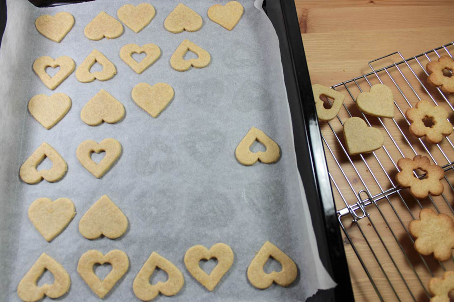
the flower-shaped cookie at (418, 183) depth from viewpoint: 0.577 meters
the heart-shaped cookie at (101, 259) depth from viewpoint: 0.537 meters
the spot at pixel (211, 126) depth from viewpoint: 0.600 meters
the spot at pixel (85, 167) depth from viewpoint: 0.578 meters
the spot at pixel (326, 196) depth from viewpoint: 0.479 meters
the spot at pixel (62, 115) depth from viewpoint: 0.607 meters
